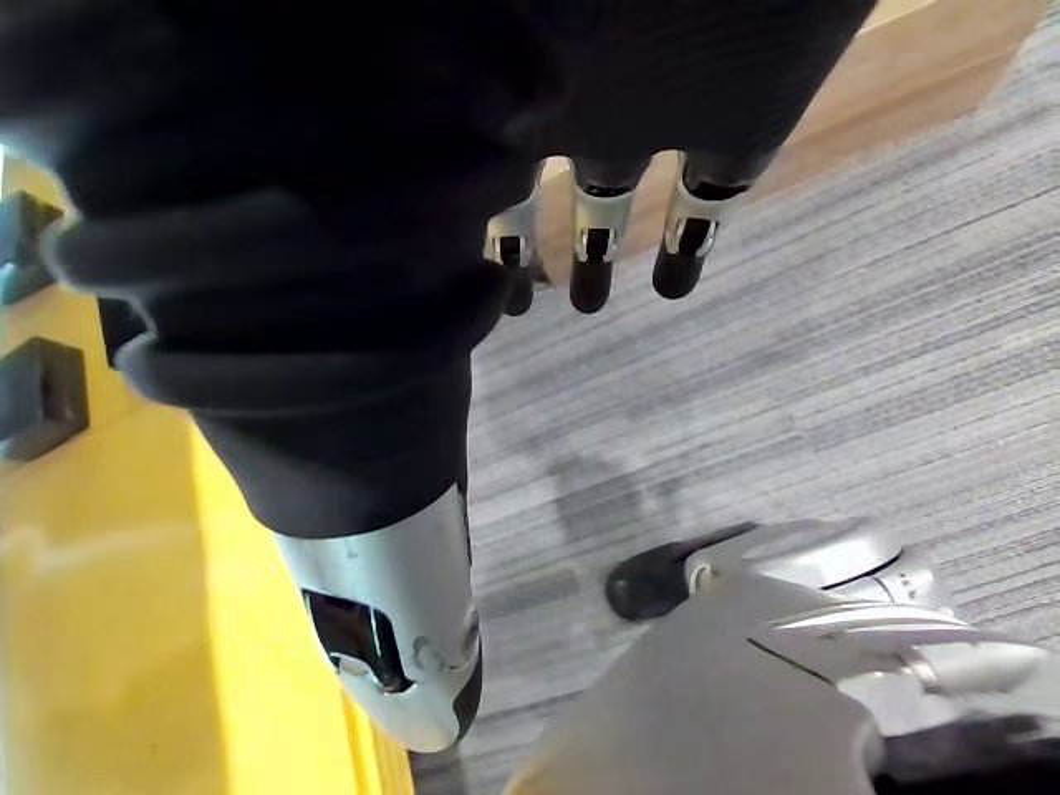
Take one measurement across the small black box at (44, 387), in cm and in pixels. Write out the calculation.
Actual span ~ 12.7 cm
Edges: (44, 340), (44, 452)
Apparent span = 452 - 340 = 112 px
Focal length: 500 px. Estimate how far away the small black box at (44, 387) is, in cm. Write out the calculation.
Distance from the camera = focal length * actual span / apparent span = 500 * 12.7 / 112 = 56.7 cm
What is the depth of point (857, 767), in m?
0.074
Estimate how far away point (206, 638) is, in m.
0.459
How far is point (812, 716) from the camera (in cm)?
8.7
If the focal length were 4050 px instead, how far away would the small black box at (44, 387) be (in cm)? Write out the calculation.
Distance from the camera = focal length * actual span / apparent span = 4050 * 12.7 / 112 = 459.2 cm
